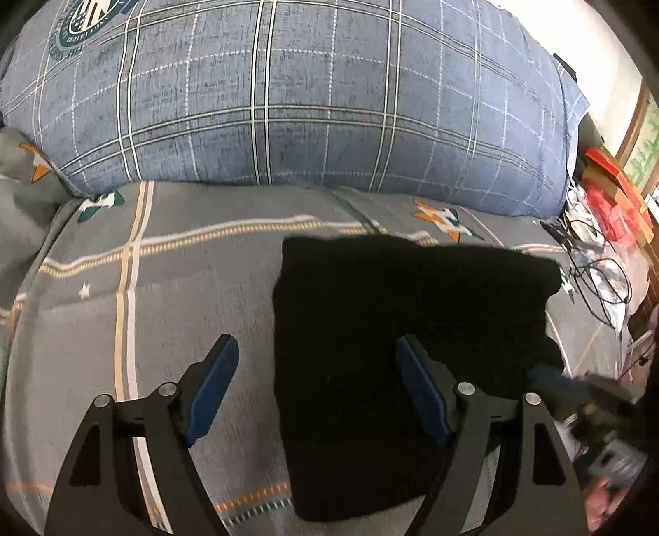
| the point at (312, 127) camera depth (centimeters) | 25.8 |
| measured depth of the point at (292, 227) (centimeters) | 22.9 |
| depth at the point at (249, 265) (centimeters) | 18.7 |
| real distance the point at (312, 127) to the point at (249, 265) (centimeters) | 18.0 |
